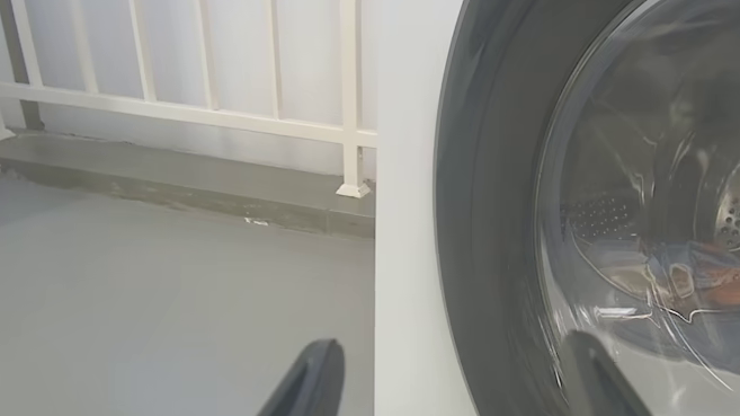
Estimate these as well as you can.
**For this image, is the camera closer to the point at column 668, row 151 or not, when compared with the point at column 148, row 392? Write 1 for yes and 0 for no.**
1

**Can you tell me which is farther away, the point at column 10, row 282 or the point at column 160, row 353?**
point at column 10, row 282

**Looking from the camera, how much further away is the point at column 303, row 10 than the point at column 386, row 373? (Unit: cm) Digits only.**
63

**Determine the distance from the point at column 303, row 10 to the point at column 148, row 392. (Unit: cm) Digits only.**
77

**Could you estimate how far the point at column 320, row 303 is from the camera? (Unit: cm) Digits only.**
108

